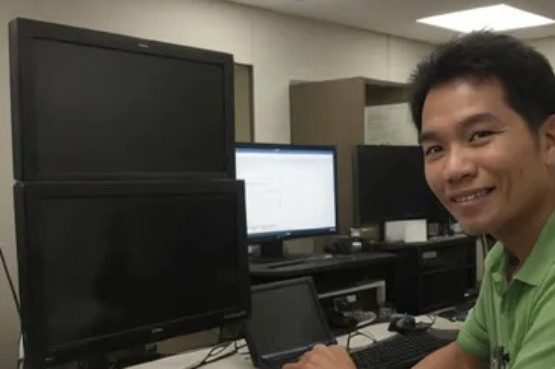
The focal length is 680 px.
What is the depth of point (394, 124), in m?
4.27
